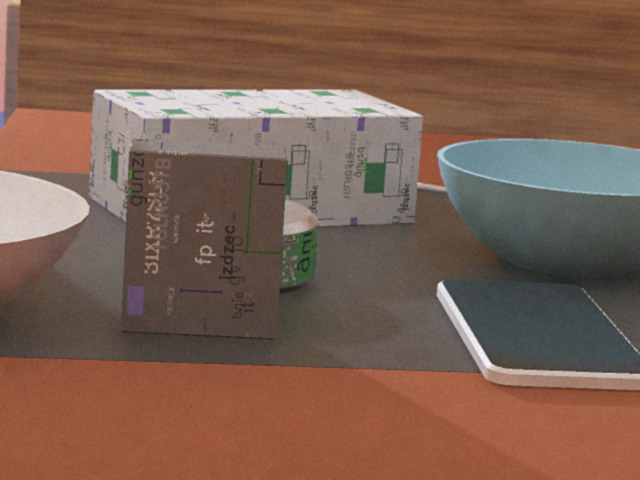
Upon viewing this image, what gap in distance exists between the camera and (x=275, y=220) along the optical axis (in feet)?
2.78

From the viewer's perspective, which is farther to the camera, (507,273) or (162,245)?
(507,273)

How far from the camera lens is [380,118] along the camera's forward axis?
108.9cm

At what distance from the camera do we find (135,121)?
104.5 centimetres

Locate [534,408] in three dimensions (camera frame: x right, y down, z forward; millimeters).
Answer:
(88, 69, 788)

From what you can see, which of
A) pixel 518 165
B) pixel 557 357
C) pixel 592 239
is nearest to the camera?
pixel 557 357

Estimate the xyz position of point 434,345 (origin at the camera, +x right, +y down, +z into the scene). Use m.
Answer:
(0.052, 0.048, 0.868)

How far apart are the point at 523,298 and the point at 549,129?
2.030 ft

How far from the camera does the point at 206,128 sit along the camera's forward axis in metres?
1.05

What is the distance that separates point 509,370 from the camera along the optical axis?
0.81 metres

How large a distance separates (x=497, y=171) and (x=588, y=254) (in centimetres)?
12.3

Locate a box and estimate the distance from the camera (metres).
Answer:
(318, 131), 1.075 metres

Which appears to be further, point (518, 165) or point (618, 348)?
point (518, 165)

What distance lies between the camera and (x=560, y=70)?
4.989 ft

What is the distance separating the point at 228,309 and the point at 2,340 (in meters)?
0.10

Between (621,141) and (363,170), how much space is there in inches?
19.48

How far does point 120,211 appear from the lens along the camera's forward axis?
1.07 metres

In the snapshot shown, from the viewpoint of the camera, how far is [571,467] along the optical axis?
2.363ft
